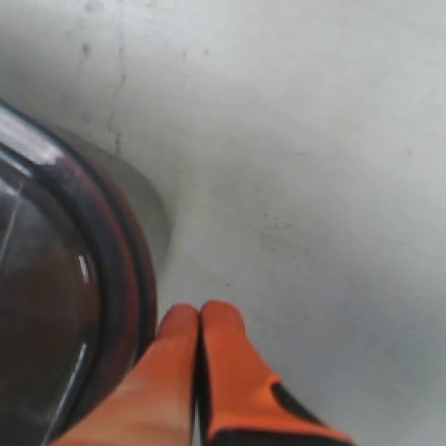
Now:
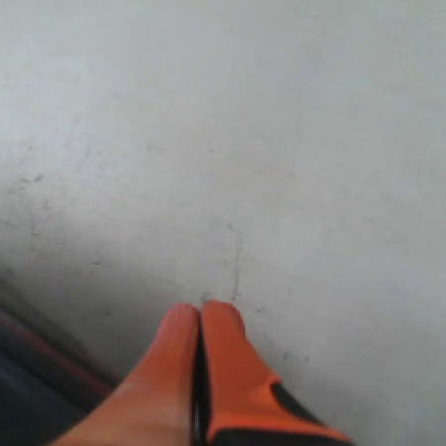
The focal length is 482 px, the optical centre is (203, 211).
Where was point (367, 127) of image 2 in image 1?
out of view
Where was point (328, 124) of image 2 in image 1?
out of view
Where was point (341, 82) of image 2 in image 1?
out of view
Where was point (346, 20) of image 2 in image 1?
out of view
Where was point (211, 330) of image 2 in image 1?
on the gripper
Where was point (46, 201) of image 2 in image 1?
out of view
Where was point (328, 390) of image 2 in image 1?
[233, 87]
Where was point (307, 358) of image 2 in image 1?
[207, 54]
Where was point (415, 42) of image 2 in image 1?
out of view
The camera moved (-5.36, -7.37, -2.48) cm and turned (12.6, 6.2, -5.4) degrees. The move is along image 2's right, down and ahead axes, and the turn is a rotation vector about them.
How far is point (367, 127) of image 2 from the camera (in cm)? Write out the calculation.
Same point in image 1: out of view, so can't triangulate
Depth ~ 18.8 cm
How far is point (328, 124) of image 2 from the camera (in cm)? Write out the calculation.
Same point in image 1: out of view, so can't triangulate
Depth ~ 19.1 cm
